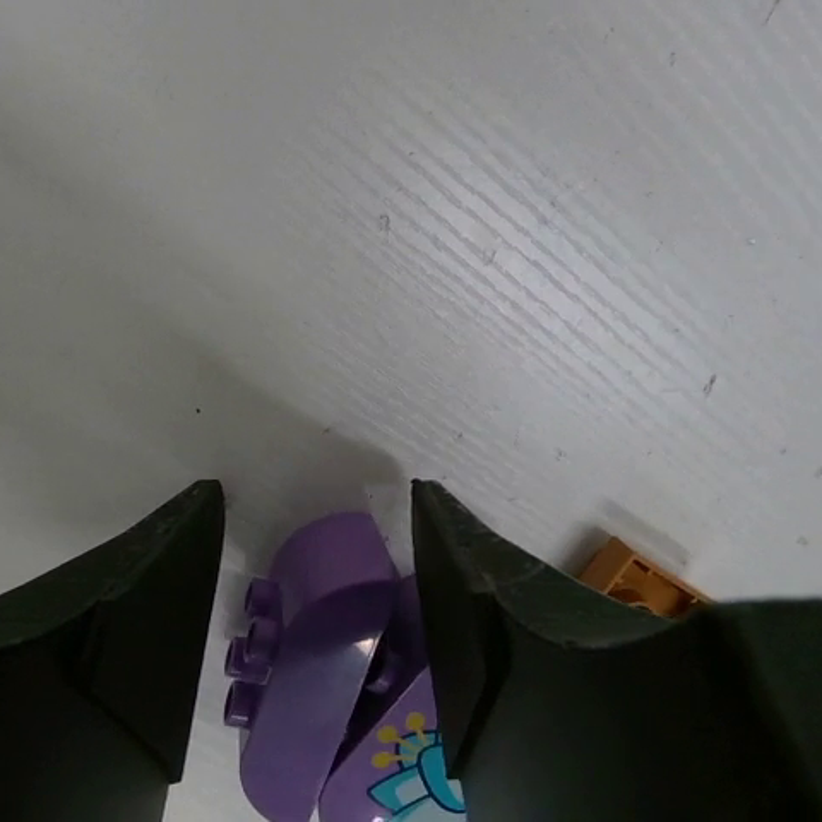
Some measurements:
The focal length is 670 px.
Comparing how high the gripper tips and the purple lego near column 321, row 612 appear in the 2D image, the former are higher.
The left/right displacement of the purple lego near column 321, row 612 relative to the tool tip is 0.2 cm right.
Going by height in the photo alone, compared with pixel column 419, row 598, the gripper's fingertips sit higher.
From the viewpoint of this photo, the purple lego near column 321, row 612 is 13.0 cm away.
